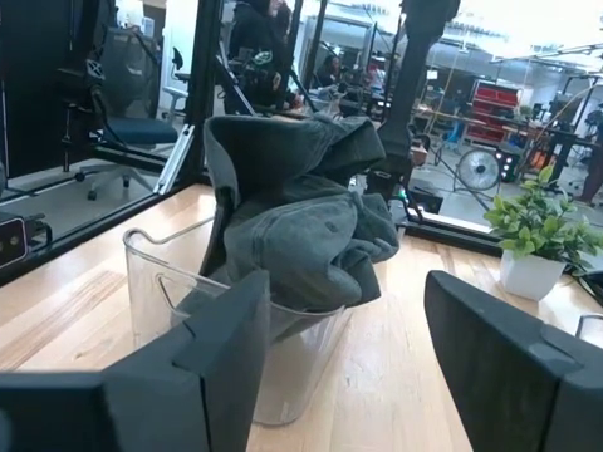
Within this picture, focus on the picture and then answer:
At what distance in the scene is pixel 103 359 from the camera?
0.327 metres

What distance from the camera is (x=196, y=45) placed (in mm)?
746

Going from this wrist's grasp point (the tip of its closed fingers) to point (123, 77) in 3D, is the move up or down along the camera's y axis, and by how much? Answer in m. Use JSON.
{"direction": "up", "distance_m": 1.254}

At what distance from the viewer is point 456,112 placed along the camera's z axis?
4020mm

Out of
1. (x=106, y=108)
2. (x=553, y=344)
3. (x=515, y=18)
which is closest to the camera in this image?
(x=553, y=344)

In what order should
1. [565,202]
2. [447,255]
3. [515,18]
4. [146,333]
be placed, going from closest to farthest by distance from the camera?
[146,333] < [565,202] < [447,255] < [515,18]

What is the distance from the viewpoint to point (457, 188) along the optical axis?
3.644 m

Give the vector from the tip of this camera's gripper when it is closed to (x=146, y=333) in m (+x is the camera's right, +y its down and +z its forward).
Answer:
(-0.123, 0.059, 0.185)

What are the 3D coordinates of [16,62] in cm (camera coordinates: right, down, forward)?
(-194.6, -112.1, 276.4)

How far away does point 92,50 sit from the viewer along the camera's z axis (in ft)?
2.611

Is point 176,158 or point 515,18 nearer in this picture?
point 176,158

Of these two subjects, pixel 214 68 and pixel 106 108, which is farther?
pixel 106 108

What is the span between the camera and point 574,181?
3.942m

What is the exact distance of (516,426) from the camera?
0.068m

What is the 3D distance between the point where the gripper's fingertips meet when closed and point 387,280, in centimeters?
47.8

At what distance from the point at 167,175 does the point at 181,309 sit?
526 mm

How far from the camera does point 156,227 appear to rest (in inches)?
23.41

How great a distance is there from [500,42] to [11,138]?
165.14 inches

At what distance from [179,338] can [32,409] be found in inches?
1.33

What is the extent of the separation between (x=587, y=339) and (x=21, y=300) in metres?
0.651

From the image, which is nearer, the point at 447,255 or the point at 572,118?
the point at 447,255

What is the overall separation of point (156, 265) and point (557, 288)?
65.3 cm

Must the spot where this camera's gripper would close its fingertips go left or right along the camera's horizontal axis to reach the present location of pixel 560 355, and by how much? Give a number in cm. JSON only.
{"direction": "right", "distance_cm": 2.9}

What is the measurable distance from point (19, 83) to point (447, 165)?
3478 mm

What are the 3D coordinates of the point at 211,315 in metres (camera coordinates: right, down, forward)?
(-0.017, 0.017, 0.077)

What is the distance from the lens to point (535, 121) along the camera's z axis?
3876 mm

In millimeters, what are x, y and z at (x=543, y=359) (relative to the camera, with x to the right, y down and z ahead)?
(37, 21, 62)
